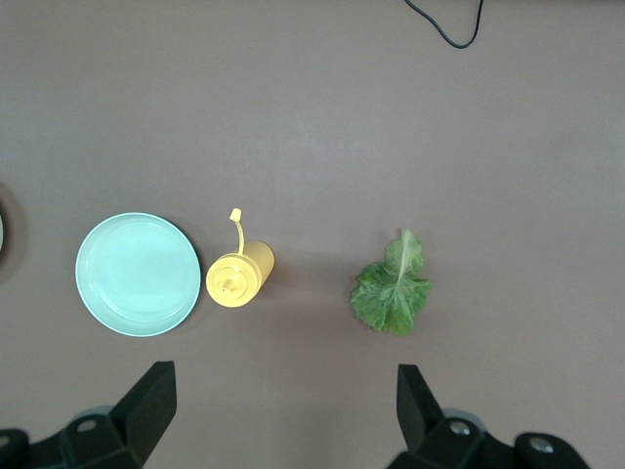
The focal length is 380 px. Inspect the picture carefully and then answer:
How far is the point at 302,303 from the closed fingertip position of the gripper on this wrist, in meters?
0.456

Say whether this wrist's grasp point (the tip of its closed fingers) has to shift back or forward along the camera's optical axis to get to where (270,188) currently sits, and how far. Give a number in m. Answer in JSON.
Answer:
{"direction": "forward", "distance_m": 0.435}

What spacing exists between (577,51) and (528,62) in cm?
7.4

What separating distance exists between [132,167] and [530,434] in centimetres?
63.0

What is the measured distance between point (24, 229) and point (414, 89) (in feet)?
2.177

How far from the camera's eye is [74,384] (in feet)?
2.089

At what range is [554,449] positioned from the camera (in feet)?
0.304

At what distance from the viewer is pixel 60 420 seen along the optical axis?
2.112 ft

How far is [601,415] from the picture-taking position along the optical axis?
24.76 inches

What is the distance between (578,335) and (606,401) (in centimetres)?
12.4

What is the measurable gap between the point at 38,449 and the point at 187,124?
1.820ft

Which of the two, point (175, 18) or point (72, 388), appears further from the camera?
point (72, 388)

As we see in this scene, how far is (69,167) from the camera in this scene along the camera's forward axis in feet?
1.966

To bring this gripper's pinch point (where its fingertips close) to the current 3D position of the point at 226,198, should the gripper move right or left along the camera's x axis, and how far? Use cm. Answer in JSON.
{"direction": "left", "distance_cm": 13.1}

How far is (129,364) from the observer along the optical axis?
2.073 ft

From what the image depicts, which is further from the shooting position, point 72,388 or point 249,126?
point 72,388

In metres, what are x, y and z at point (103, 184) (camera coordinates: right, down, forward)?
(-0.340, -0.083, 0.601)

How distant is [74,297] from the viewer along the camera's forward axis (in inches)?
24.46

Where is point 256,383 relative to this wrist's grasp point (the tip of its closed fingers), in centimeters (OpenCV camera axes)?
(-8.8, 18.7, 46.8)

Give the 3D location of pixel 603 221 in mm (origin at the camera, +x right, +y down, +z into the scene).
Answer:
(459, -24, 597)

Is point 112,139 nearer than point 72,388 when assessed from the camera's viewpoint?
Yes

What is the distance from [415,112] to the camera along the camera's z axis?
584 millimetres

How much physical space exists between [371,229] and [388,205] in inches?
1.78

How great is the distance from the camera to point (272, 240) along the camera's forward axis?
1.991 feet

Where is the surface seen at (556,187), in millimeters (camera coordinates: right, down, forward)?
(381, -78, 592)
